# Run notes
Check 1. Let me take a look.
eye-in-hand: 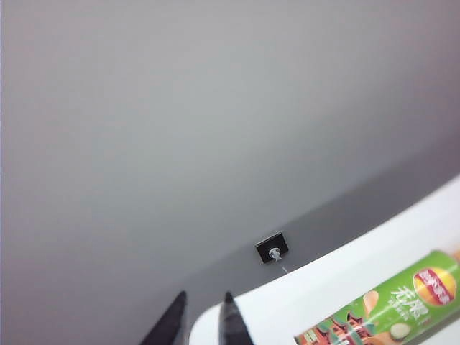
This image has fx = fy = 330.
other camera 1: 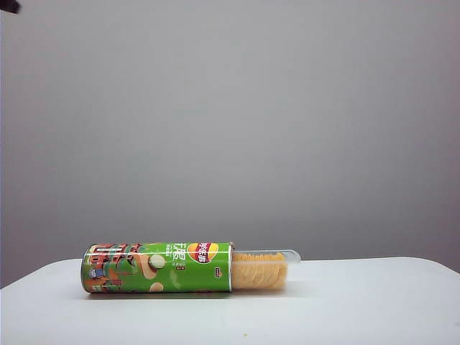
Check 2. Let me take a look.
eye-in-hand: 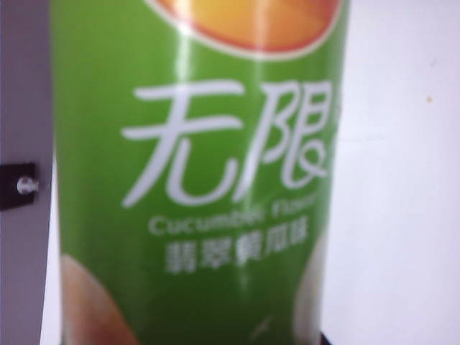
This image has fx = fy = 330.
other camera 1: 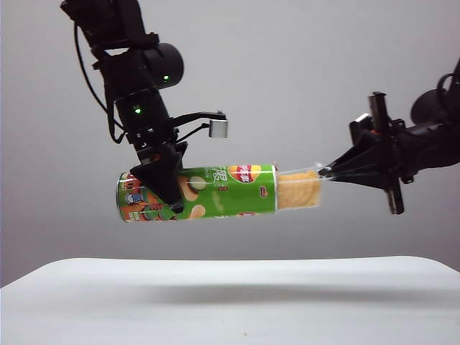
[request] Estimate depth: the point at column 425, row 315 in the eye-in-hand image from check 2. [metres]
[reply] 0.215 m.
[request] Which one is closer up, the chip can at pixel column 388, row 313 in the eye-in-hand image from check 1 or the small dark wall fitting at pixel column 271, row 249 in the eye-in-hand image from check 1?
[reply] The chip can.
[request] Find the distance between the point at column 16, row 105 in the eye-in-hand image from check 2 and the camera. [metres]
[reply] 0.637 m.
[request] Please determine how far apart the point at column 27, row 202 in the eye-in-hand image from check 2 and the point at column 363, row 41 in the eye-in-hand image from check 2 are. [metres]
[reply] 0.724 m.
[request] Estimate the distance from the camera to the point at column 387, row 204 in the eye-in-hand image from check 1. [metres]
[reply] 1.034 m.
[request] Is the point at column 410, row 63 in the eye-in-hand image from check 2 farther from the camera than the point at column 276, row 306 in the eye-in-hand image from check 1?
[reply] No.
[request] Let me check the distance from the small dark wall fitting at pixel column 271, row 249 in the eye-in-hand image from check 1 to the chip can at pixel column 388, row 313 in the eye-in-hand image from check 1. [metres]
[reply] 0.630 m.
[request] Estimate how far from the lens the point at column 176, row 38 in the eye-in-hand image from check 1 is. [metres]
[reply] 0.630 m.
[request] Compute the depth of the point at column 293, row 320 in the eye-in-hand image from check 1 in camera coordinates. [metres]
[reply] 0.459 m.
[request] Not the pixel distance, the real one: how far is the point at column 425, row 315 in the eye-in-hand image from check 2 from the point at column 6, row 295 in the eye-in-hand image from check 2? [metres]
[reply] 0.766 m.
